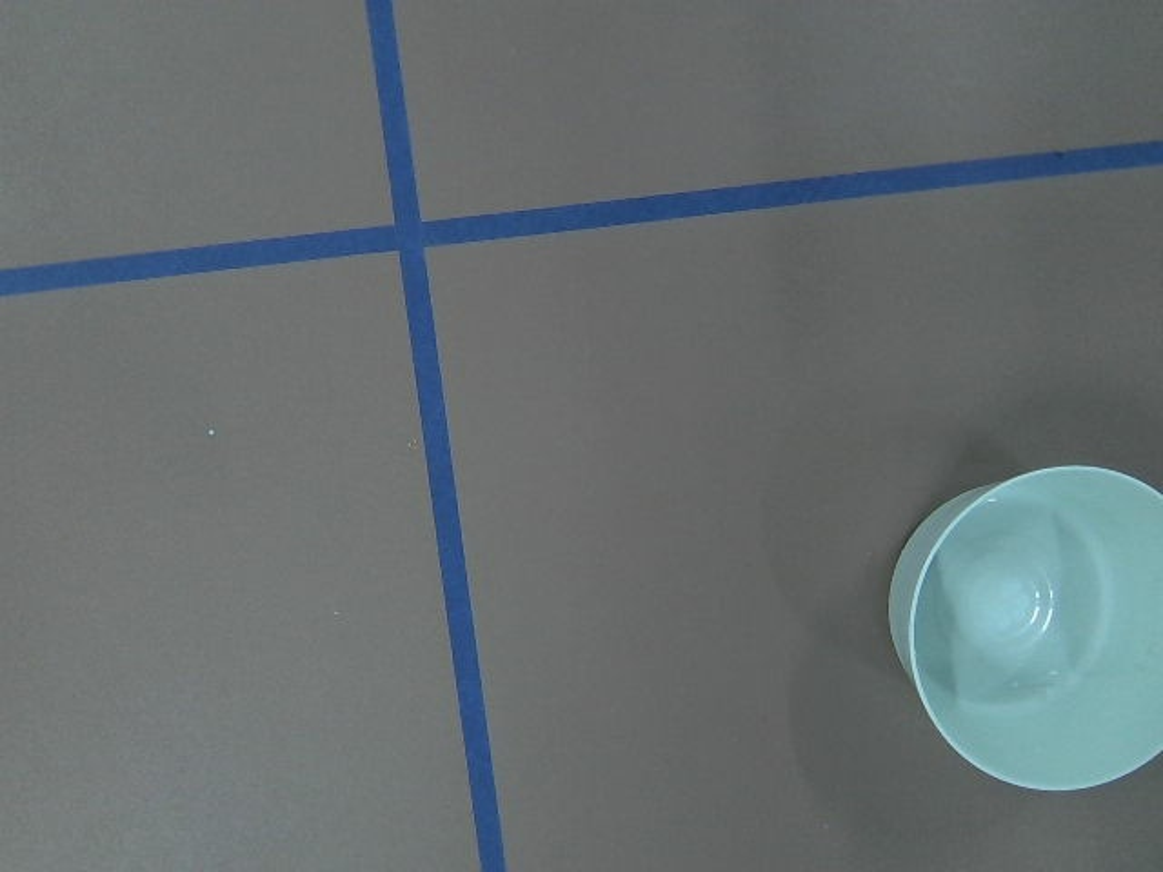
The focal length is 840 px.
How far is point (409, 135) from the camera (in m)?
0.329
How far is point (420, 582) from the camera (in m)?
0.337
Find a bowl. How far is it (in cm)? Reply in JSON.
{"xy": [1036, 627], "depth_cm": 34.6}
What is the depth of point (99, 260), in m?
0.324
